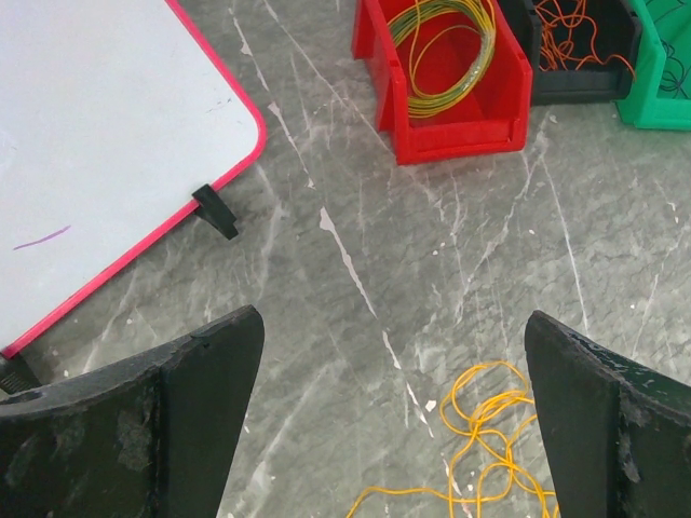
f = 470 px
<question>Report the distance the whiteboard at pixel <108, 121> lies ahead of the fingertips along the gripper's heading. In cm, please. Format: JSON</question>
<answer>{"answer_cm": 16.1}</answer>
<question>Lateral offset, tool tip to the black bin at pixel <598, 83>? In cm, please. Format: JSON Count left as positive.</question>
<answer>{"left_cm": -18.9}</answer>
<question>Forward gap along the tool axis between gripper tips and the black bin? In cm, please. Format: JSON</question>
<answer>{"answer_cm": 35.0}</answer>
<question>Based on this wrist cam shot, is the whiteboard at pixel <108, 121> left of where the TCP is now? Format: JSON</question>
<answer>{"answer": true}</answer>
